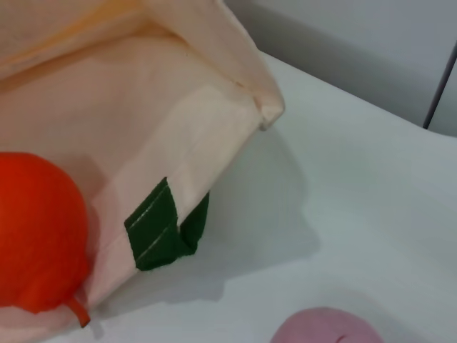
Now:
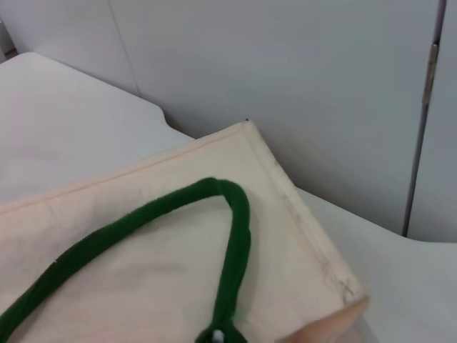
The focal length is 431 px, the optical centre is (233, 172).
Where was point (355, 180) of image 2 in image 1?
[372, 64]
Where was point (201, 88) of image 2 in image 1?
out of view
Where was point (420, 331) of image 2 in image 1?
[444, 231]
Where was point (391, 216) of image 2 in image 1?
[409, 109]
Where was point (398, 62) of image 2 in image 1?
out of view
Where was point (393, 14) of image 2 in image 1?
out of view
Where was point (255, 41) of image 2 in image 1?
out of view
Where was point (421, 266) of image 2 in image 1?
[446, 161]
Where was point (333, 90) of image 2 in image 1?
out of view
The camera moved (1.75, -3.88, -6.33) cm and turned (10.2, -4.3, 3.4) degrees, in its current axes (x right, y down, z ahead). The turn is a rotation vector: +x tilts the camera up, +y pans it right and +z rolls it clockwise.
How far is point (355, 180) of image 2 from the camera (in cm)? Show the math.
In image 1: (372, 64)
Lens distortion: small
Without the rotation = (372, 64) rotated by (-10.2, 4.3, -3.4) degrees = (399, 132)
Disparity in y = 132 - 180 = -48 px
Pixels from centre = 132 - 172 = -40 px
Depth = (focal length · move down - pixels from centre · move ahead) / disparity = (431 · (-3.88) - (-40) · (-6.33)) / (-48) = (-1672.28 - 253.2) / (-48) = -1925.48 / (-48) = 40.1 cm
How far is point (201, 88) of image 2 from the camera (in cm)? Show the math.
In image 1: out of view, so can't triangulate
Estimated depth ≈ 49.4 cm
